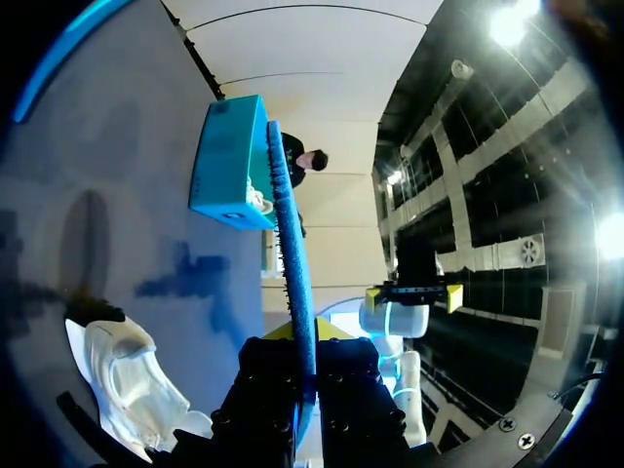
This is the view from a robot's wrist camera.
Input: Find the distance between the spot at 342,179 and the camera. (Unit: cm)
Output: 284.0 cm
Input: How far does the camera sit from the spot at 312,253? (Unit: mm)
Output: 2455 mm
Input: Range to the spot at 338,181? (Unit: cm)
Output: 283.1 cm
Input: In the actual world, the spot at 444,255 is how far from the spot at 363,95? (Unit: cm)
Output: 412.0 cm
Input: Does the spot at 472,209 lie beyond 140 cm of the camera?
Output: Yes
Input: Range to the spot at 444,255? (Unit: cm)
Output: 421.3 cm
